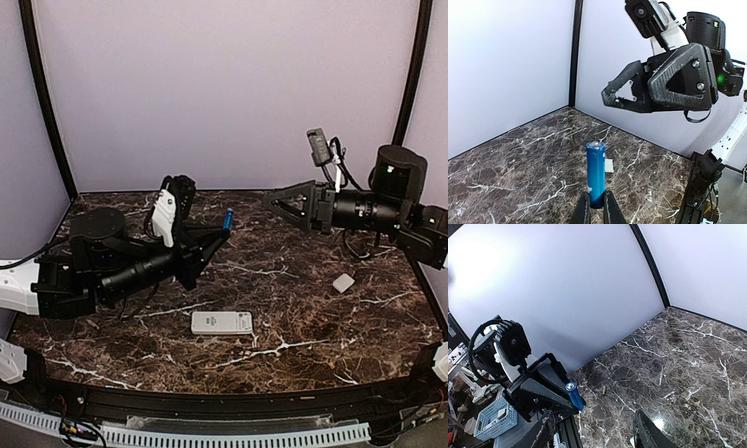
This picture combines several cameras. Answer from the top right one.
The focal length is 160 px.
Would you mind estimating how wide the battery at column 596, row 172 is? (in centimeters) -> Approx. 1.0 centimeters
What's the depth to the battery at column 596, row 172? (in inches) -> Approx. 3.4 inches
